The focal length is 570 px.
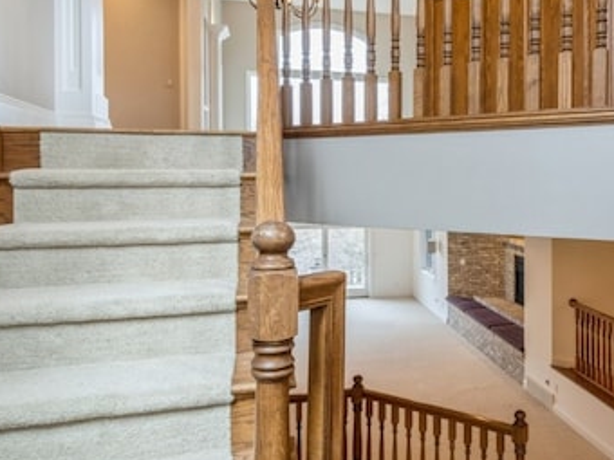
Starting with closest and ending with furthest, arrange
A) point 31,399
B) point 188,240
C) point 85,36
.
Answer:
point 31,399 < point 188,240 < point 85,36

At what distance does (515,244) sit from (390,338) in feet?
8.19

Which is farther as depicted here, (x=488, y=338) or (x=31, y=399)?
(x=488, y=338)

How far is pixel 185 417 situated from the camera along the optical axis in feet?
4.89

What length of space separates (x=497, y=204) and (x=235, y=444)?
47.1 inches

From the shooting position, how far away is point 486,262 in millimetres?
9434

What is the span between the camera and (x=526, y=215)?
196 cm

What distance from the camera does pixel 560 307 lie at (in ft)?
17.9

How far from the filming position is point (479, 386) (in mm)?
6609

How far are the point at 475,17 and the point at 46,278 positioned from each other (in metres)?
1.71

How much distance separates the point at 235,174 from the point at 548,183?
113 centimetres

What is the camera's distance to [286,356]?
3.38 feet

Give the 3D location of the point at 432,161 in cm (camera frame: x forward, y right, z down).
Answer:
(223, 51, -28)

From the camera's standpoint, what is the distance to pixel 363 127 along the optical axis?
2.45 m

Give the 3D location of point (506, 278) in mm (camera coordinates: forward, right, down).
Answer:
(9389, 3409, 840)

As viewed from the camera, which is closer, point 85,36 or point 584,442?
point 85,36

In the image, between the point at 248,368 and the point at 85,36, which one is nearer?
the point at 248,368

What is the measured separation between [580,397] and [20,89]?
510 centimetres

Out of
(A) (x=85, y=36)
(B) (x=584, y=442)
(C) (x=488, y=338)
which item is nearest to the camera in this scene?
(A) (x=85, y=36)

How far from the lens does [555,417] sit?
5558 mm

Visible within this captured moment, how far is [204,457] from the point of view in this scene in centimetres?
147

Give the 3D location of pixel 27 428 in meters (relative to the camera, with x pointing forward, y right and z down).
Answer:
(1.46, -0.60, 0.44)

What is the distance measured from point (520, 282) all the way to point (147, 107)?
6262mm
